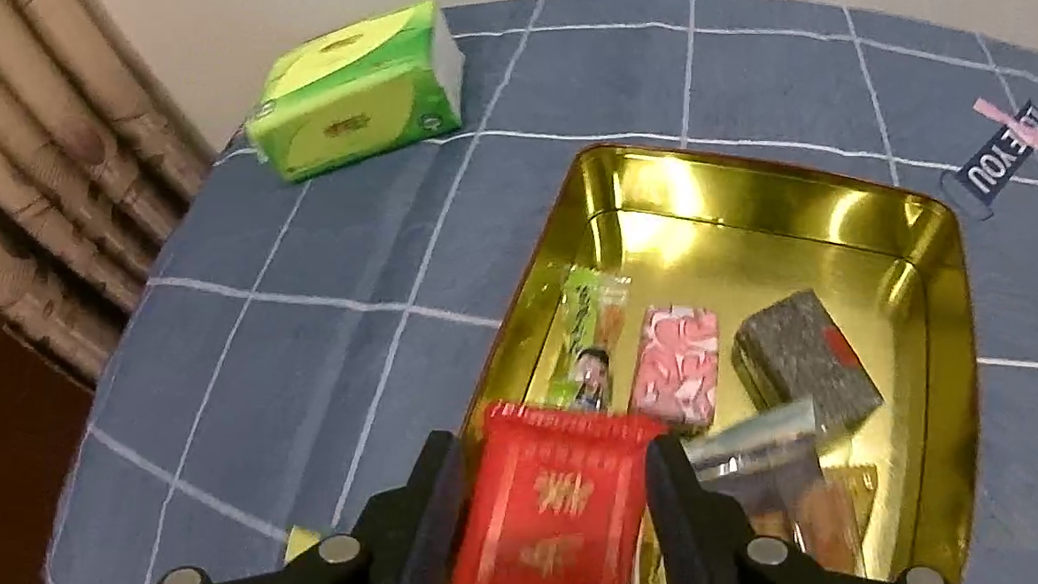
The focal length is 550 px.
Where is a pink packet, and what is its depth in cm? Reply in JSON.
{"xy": [677, 367], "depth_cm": 20.2}
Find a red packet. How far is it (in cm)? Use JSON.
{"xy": [549, 562], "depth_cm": 14.7}
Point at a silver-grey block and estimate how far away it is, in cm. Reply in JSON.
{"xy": [806, 367], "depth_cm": 18.9}
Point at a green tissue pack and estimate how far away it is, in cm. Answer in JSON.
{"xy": [359, 100], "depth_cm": 30.1}
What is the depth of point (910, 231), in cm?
21.0
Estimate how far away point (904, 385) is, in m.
0.200
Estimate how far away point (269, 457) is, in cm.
24.2
